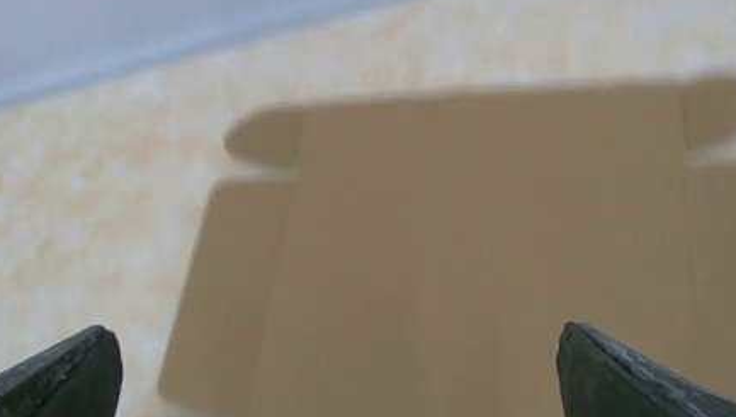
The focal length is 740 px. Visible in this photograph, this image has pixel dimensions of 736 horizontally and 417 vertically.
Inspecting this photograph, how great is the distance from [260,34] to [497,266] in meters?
0.291

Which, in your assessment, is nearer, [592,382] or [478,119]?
[592,382]

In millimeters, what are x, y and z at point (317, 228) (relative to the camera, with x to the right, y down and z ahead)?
(-34, 14, 489)

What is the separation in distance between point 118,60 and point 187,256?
0.222 m

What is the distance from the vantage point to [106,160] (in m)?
0.576

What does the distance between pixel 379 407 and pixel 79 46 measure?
1.357 ft

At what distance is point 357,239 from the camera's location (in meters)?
0.477

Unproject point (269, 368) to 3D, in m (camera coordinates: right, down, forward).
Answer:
(-0.060, 0.098, 0.446)

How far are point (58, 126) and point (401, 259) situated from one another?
0.334 metres

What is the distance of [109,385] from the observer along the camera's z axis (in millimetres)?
140

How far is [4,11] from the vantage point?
1.925ft

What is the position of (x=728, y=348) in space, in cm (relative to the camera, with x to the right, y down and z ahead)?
(18.8, 7.3, 38.2)

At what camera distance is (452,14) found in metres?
0.558

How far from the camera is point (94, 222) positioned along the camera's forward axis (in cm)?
54.7

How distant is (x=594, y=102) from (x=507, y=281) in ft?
0.454

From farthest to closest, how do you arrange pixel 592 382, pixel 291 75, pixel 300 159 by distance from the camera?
pixel 291 75 → pixel 300 159 → pixel 592 382

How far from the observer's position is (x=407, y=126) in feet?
1.685

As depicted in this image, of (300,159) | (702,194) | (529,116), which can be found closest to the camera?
(702,194)

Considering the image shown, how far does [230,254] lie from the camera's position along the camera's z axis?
498 mm

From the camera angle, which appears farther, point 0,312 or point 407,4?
point 407,4

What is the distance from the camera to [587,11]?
0.524m

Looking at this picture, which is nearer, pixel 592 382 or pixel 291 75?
pixel 592 382

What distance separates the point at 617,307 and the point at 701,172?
100mm
